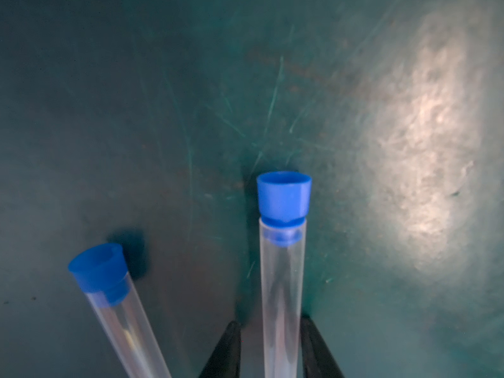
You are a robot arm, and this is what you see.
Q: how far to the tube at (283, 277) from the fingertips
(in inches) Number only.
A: 1.4
